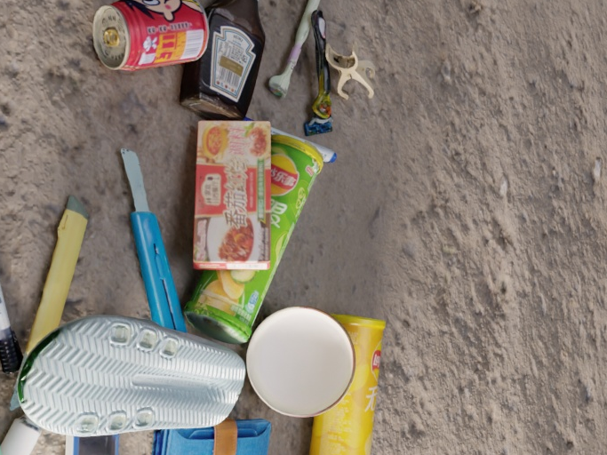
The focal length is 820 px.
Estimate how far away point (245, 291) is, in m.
0.806
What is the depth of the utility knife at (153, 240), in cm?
79.5
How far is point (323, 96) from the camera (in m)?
0.923
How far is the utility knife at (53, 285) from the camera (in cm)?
72.2
